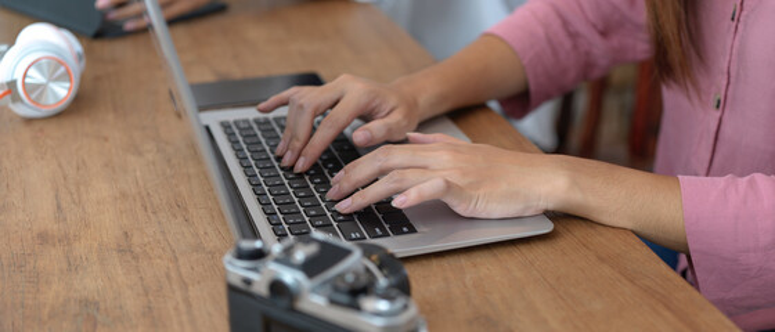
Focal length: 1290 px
What's the distance to the headphone ear cup seen at column 54, row 40 from the camera position? No need to be exact. approximately 48 inches
Can you tell how far the laptop keyboard is from the camera? No need to be exact. approximately 43 inches
